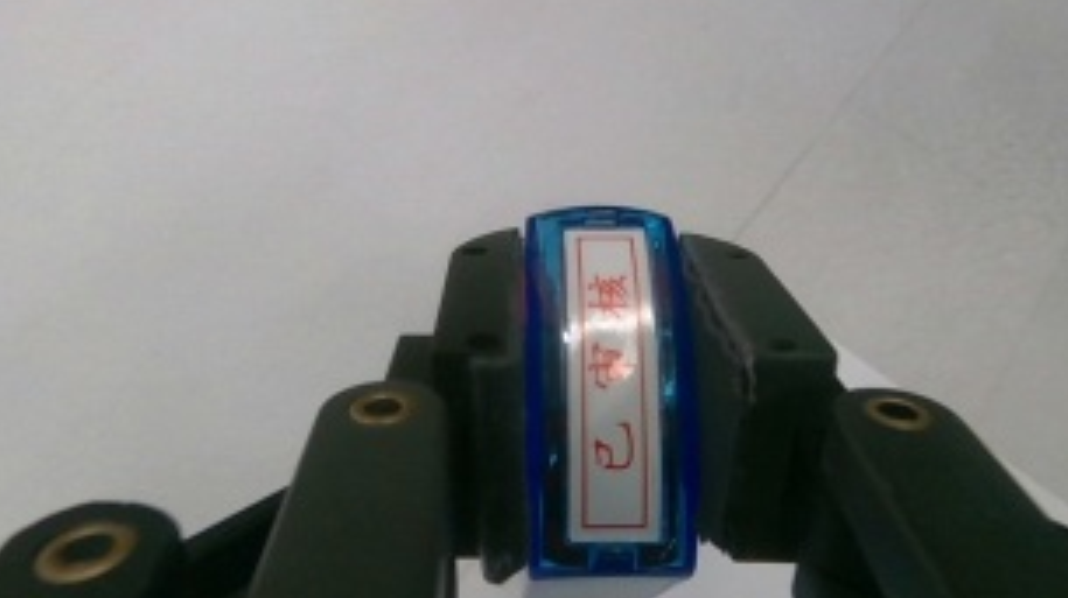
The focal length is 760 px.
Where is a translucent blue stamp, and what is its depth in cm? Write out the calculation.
Location: (611, 361)
Edges: (611, 208), (611, 575)
Size in pixels = 575 − 208 = 367 px
Physical size ≈ 5.1 cm
Depth = focal length × physical size ÷ size in pixels = 760 × 5.1 ÷ 367 = 10.6 cm
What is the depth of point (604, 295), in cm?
10.1
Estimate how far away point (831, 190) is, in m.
0.259
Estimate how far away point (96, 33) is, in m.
0.252
